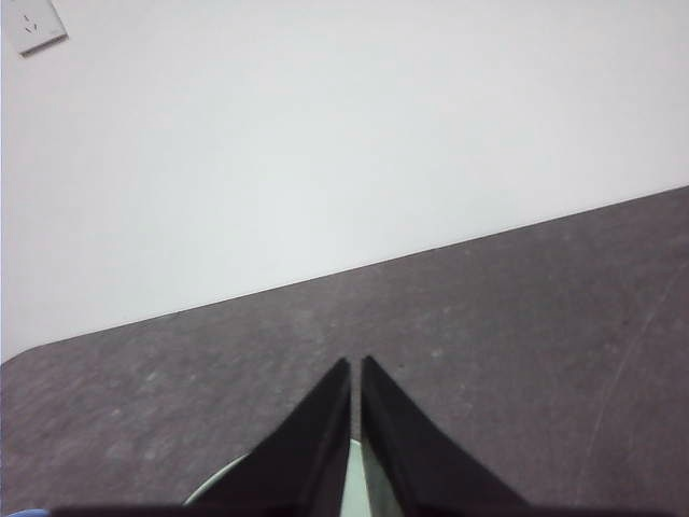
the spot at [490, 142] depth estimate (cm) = 71.4
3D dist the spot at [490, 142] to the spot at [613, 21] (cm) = 21.3
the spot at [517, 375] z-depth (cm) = 46.5
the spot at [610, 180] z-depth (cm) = 72.0
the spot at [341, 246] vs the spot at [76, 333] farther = spot at [76, 333]
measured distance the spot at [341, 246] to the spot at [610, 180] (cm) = 41.9
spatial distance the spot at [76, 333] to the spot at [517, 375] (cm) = 82.6
